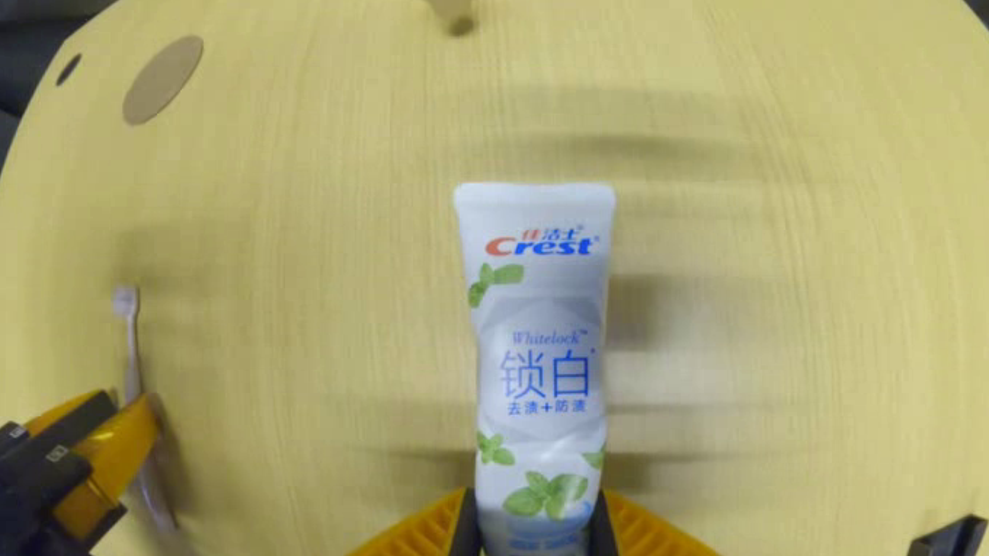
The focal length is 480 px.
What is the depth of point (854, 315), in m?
0.160
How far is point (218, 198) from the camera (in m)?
0.203
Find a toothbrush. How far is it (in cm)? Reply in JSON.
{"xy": [125, 300], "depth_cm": 20.5}
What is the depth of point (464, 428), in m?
0.176
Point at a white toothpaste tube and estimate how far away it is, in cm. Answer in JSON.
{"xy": [533, 227], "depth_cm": 11.6}
